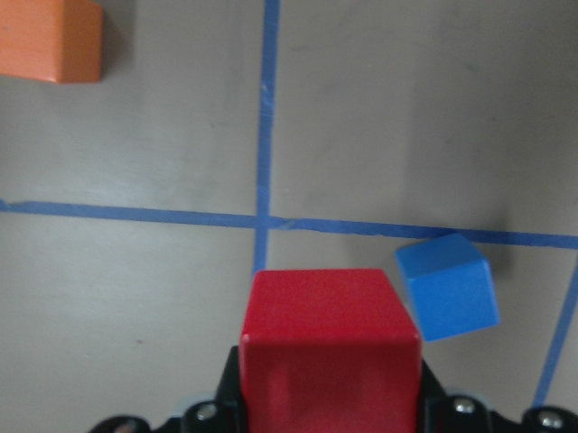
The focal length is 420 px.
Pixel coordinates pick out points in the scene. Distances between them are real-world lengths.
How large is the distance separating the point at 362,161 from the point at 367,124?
1.01 inches

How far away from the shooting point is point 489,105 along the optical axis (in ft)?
0.905

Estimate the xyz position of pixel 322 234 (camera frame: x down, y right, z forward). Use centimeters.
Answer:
(1.3, 2.4, 30.7)

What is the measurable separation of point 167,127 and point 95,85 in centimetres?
5.4

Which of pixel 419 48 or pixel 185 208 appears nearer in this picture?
pixel 419 48

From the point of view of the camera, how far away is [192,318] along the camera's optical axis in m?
0.332

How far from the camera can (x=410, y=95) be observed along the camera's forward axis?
10.84 inches

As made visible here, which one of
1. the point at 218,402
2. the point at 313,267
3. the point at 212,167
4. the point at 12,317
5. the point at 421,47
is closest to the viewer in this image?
the point at 218,402

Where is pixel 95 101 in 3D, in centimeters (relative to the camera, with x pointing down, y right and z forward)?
(-7.9, -13.2, 28.3)

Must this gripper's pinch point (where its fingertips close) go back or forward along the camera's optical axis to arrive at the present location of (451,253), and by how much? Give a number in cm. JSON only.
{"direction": "forward", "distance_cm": 11.6}

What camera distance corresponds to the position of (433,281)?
26.0 centimetres

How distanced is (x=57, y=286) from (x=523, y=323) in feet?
1.193

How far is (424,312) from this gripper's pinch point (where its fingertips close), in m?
0.128

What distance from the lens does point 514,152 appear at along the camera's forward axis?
0.284 metres

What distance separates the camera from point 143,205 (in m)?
0.304

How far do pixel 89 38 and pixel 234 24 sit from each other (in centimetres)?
8.9

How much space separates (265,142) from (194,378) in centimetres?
20.5

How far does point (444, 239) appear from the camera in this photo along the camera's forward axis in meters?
0.298

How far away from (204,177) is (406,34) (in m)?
0.163

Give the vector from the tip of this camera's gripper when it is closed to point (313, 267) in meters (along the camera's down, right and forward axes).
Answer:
(-0.020, 0.006, 0.155)

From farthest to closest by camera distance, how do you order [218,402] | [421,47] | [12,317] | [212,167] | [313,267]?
[12,317] > [313,267] > [212,167] > [421,47] > [218,402]

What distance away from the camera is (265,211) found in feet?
0.993

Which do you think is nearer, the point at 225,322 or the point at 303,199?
the point at 303,199

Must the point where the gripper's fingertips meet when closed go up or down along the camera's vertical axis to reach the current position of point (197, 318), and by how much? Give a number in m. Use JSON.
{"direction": "down", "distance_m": 0.022}

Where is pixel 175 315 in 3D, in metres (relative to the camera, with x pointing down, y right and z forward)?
(0.077, -0.090, 0.331)

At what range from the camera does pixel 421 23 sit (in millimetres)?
262
